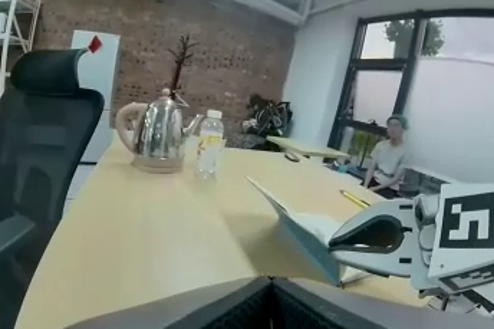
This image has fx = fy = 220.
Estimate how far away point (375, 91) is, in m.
2.664
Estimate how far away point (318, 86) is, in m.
3.123
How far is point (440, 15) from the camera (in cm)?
173.9
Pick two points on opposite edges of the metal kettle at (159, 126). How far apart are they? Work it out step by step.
Physical size ≈ 20.4 cm
Endpoints: (149, 105), (180, 167)
Size in pixels = √((180 − 149)² + (167 − 105)²) = 69 px
